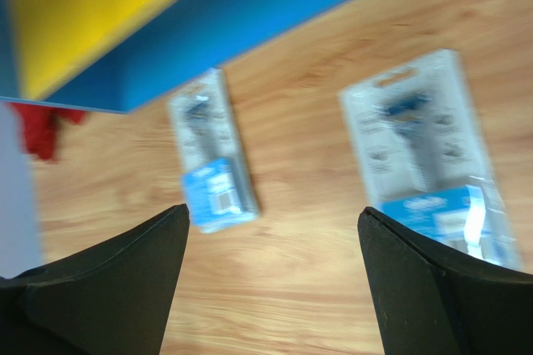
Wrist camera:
Input: Along the line the hand is pointing, how far ahead of the fingertips does the yellow board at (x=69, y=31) lie? No need to be exact.
Output: Approximately 243 mm.
Input: Lateral offset direction of the blister card at (x=420, y=149) relative to the TCP: left or right?
Output: Right.
Input: 200 mm forward along the gripper axis — would that still leave it short of the blister card at (x=420, y=149)?
Output: Nope.
Input: How much lateral travel brings the tool tip in line with the yellow board? No need to be exact.
Output: Left: 212 mm.
